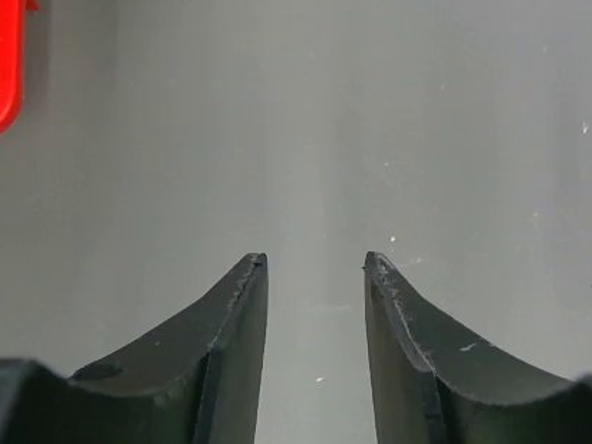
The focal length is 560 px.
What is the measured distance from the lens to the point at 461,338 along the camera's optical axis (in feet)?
0.30

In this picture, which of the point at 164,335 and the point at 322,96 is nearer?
the point at 164,335

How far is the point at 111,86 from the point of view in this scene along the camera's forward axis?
0.30 m

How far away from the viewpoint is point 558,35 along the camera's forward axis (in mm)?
360

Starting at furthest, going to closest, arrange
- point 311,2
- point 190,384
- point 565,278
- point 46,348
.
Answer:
1. point 565,278
2. point 311,2
3. point 46,348
4. point 190,384

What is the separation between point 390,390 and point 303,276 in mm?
240

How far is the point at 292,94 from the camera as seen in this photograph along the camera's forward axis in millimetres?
323

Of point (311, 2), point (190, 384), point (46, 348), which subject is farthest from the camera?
point (311, 2)

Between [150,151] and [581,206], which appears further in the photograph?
[581,206]

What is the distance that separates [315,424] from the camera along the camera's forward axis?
1.089 ft

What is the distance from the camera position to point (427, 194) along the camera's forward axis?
0.34m

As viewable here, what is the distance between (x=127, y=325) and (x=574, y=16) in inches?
13.49

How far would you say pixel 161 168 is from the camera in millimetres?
309

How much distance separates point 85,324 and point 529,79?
1.006 ft

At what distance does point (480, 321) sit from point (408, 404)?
30.3cm

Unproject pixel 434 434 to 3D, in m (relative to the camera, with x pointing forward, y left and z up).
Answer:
(0.056, -0.014, -0.021)

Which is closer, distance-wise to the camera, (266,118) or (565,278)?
(266,118)

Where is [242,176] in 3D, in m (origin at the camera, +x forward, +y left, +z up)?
(0.318, 0.030, 0.026)

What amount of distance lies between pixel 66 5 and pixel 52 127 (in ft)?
0.22

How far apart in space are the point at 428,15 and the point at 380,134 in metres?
0.08

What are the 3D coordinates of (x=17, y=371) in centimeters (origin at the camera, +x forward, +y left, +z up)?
(3.5, 1.7, -0.9)

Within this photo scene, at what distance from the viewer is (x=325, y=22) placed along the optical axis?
0.33 metres

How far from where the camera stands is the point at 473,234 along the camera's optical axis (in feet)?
1.15
